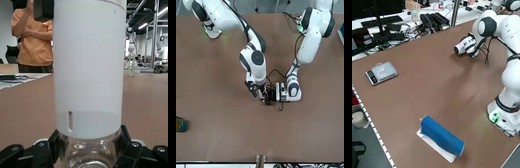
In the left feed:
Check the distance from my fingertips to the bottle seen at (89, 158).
4.4 centimetres

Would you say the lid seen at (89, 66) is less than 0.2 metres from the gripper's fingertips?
yes

